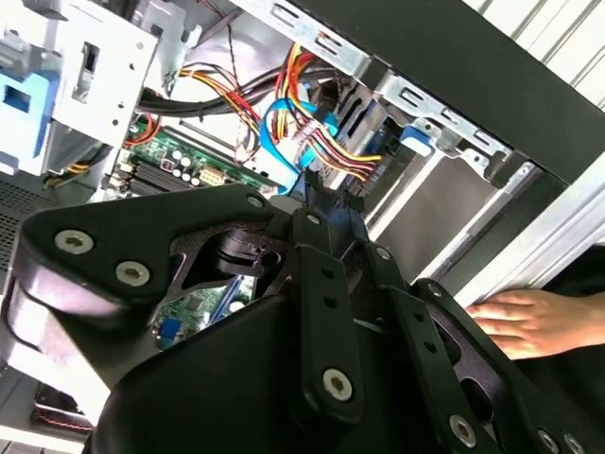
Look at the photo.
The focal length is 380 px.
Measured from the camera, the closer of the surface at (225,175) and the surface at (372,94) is the surface at (372,94).
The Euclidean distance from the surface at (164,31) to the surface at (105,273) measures 24.9 cm.
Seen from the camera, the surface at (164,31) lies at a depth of 25.9 cm.
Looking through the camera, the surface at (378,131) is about 21.1 cm away.
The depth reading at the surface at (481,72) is 17.1 cm.
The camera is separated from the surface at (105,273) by 6.5 cm.
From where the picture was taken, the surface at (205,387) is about 6.1 cm away.
